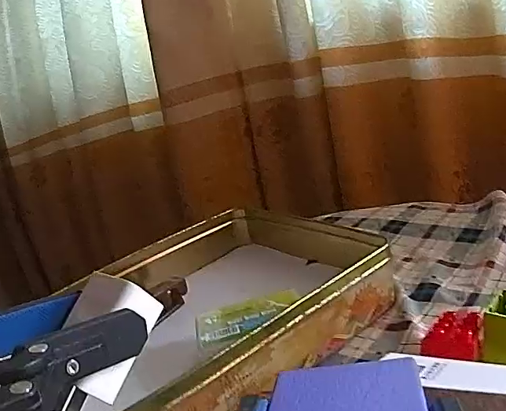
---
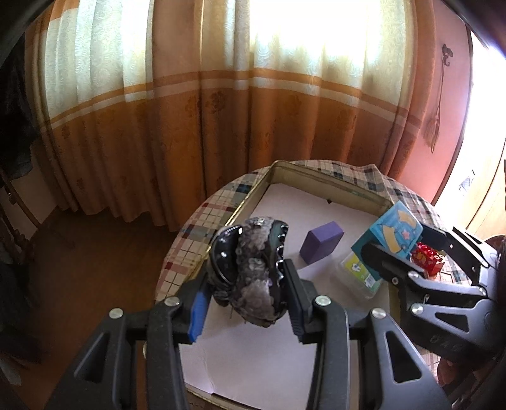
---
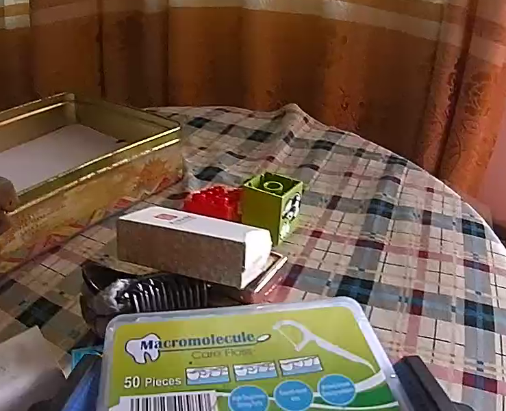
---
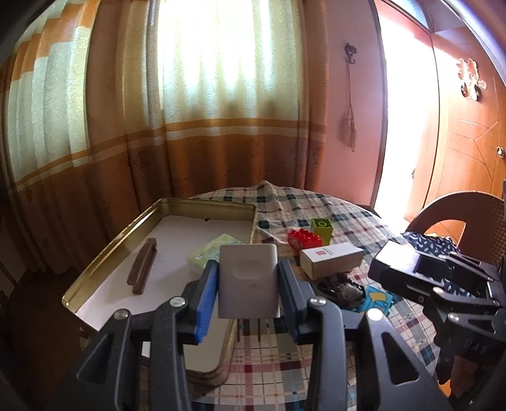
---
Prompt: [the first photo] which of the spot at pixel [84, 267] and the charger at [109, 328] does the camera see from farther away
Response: The spot at pixel [84, 267].

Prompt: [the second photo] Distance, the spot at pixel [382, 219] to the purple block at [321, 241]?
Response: 6.3 centimetres.

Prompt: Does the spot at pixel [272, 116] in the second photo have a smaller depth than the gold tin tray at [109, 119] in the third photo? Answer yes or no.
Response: No.

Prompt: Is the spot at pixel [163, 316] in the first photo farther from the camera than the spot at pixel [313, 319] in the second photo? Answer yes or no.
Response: Yes.

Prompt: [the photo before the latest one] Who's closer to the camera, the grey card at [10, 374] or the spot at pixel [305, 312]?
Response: The spot at pixel [305, 312].

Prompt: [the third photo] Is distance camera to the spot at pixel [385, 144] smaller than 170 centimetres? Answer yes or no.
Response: Yes.

